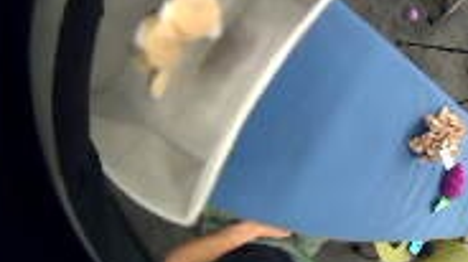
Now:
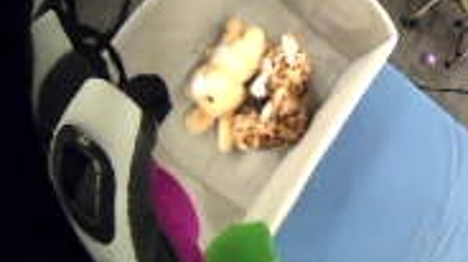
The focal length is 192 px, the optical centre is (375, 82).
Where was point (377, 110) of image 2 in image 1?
[342, 60]
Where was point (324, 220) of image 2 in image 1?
[291, 171]
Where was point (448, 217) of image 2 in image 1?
[416, 170]
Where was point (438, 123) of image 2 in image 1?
[407, 76]
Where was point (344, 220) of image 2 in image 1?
[310, 170]
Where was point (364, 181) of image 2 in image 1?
[329, 132]
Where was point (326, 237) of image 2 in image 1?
[294, 188]
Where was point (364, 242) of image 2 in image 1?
[332, 193]
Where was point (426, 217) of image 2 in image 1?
[392, 169]
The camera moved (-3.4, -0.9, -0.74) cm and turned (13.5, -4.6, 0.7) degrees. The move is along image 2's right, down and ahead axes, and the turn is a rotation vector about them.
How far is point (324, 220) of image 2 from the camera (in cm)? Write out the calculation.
Match in image 1: (291, 171)
Lens distortion: too large to triangulate
Depth by eye ≈ 26.3 cm
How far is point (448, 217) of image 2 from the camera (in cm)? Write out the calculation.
Match in image 1: (416, 170)
Lens distortion: too large to triangulate
Depth by eye ≈ 34.1 cm
